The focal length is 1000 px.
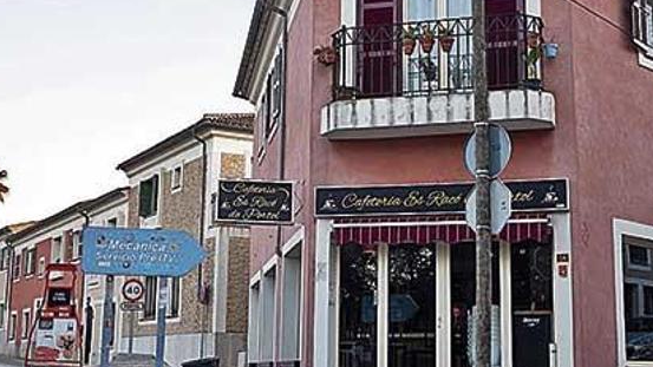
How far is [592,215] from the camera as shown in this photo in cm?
1431

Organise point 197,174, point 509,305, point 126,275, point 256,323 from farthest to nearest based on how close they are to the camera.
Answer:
point 197,174, point 256,323, point 509,305, point 126,275

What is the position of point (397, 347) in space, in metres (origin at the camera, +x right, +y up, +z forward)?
(1.02, -2.36, 14.47)

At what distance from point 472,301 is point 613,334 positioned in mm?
2073

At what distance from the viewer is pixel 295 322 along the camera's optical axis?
702 inches

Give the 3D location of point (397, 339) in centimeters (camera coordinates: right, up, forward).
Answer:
(102, -225, 1450)

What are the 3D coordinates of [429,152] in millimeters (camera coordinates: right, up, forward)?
(1509, 451, 14706)

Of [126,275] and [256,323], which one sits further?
[256,323]

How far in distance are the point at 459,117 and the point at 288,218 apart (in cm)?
333

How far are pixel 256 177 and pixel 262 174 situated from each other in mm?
1477

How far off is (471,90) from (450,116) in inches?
22.3

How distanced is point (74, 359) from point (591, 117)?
26.8 ft

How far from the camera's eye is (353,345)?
14.7 metres

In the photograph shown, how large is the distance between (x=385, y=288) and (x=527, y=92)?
3.47 meters

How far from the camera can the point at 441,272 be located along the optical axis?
47.2ft

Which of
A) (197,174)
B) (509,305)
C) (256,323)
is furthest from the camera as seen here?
(197,174)

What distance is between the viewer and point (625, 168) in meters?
15.2

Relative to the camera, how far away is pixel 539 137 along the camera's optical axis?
14390 millimetres

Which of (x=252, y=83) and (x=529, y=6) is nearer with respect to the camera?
(x=529, y=6)

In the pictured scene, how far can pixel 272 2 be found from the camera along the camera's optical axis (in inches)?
779

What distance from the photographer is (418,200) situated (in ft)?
47.5

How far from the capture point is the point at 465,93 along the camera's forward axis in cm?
1419
